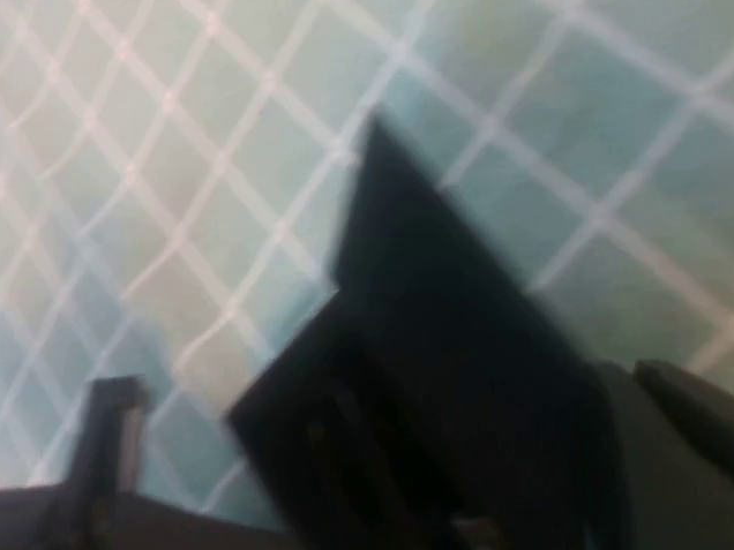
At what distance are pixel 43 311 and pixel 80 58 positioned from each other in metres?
0.138

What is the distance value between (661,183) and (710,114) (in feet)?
0.072

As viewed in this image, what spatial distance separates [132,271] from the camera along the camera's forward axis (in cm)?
34.1

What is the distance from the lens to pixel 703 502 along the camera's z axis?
7.7cm

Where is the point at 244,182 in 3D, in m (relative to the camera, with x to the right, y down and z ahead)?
(-0.053, -0.039, 0.300)

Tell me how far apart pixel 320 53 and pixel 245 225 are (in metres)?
0.077

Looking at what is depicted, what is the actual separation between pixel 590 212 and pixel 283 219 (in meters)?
0.125

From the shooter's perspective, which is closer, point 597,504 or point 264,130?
point 597,504

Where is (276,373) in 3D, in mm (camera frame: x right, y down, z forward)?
(-32, 35, 248)

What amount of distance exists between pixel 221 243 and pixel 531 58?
15.1 cm

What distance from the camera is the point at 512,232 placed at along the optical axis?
8.93 inches

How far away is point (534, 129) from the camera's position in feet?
0.738

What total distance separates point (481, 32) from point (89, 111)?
0.226 meters

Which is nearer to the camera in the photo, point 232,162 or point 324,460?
point 324,460

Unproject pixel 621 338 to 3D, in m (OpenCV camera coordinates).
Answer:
(0.074, 0.019, 0.205)

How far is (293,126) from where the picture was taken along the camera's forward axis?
0.937 feet

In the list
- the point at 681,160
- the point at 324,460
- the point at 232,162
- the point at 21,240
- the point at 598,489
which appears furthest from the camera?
the point at 21,240

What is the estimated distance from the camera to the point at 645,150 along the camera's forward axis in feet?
0.672

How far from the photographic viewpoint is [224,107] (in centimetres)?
31.0

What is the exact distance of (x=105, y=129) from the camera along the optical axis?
14.22 inches

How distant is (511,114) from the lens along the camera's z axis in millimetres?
230

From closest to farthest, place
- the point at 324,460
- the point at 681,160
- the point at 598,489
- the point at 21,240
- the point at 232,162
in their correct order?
the point at 598,489
the point at 681,160
the point at 324,460
the point at 232,162
the point at 21,240

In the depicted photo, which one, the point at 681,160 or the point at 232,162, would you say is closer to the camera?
the point at 681,160
